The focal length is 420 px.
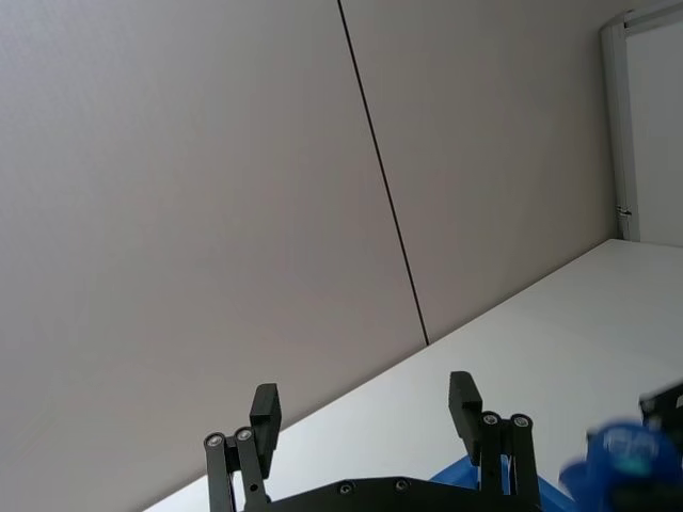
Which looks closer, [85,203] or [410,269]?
[85,203]

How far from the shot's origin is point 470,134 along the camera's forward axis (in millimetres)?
577

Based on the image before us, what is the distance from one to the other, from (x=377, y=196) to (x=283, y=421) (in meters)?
0.302

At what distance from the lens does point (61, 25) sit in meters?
0.367

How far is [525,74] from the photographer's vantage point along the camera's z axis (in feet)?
1.971

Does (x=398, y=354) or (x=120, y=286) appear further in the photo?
(x=398, y=354)

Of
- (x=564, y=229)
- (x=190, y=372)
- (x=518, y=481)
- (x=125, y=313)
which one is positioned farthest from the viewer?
(x=564, y=229)

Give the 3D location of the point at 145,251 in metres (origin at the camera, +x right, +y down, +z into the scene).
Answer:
(-0.200, 0.001, 0.423)

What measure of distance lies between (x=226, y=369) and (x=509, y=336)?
1.189ft

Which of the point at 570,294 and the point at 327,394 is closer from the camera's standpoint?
the point at 327,394

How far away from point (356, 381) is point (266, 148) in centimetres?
31.8

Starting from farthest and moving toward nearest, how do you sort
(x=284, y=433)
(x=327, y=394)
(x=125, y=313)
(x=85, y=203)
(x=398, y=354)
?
(x=398, y=354), (x=327, y=394), (x=284, y=433), (x=125, y=313), (x=85, y=203)

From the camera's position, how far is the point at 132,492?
447 mm

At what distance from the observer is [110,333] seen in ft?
1.375

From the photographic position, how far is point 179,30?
40.8 cm

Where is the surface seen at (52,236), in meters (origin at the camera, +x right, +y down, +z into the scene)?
(-0.269, -0.013, 0.386)

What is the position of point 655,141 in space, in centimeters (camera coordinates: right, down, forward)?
(46.2, -16.1, 61.6)

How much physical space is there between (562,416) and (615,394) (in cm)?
6.1

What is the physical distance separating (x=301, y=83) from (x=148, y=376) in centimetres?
35.7

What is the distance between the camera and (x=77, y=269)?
15.70 inches

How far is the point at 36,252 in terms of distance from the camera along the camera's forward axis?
382mm

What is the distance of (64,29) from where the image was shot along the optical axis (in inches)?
14.50

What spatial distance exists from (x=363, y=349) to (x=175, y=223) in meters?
0.283
